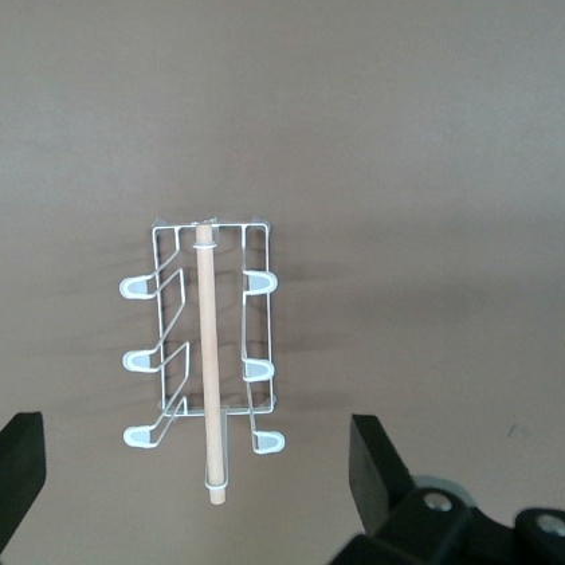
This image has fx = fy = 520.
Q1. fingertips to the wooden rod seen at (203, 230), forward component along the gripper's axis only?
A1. It's 271 millimetres.

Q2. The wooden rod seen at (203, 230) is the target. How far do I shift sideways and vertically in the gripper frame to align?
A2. Shift 12 millimetres to the left and 54 millimetres up.

